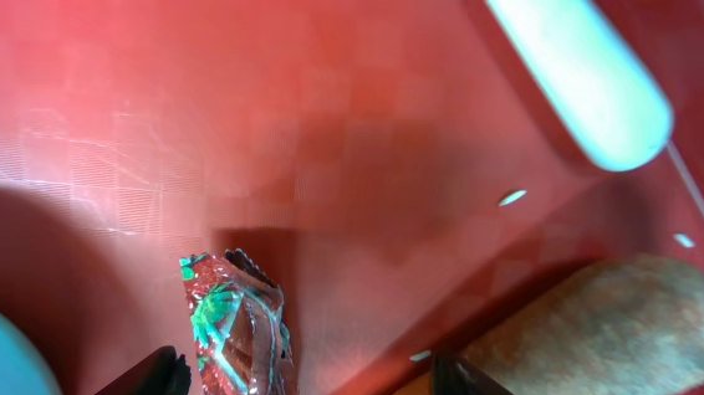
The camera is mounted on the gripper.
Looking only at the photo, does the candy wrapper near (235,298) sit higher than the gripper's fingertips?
yes
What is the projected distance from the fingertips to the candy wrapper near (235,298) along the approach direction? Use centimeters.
0.8
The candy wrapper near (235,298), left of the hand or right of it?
left
